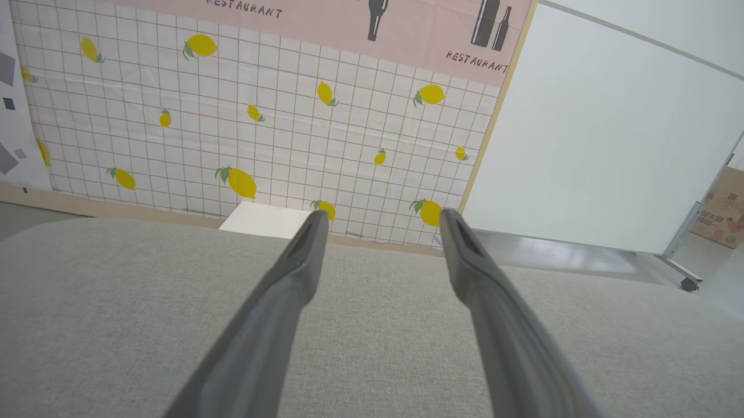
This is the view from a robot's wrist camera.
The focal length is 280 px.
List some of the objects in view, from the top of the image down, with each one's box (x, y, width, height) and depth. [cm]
- lemon print backdrop: [10, 0, 519, 247], 78.4 cm
- white panel: [464, 5, 280, 249], 100.4 cm
- white board: [219, 201, 93, 38], 81.4 cm

